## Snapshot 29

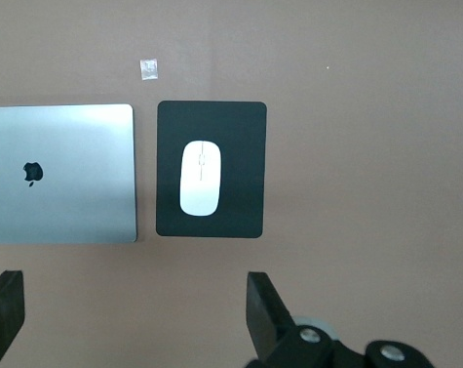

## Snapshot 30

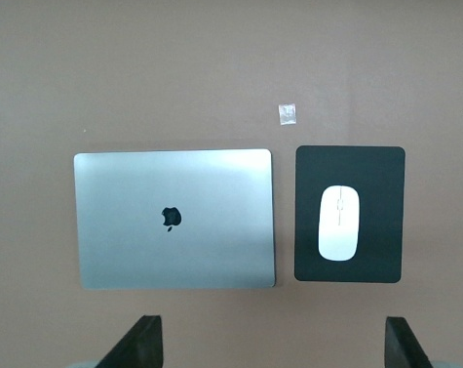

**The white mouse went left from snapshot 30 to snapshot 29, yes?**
yes

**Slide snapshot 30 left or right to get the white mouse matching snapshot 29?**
left

